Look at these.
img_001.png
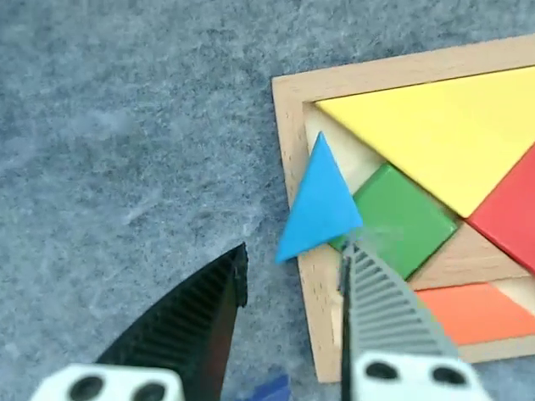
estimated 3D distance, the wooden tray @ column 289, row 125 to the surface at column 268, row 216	0.037m
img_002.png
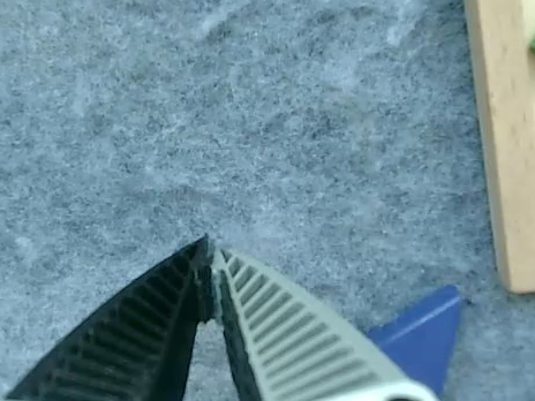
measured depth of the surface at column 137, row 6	0.127m
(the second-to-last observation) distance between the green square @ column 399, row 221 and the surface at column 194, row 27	0.099m
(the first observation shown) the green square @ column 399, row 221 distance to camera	0.137m
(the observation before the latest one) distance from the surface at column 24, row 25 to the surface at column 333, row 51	0.107m
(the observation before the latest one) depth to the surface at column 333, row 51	0.134m
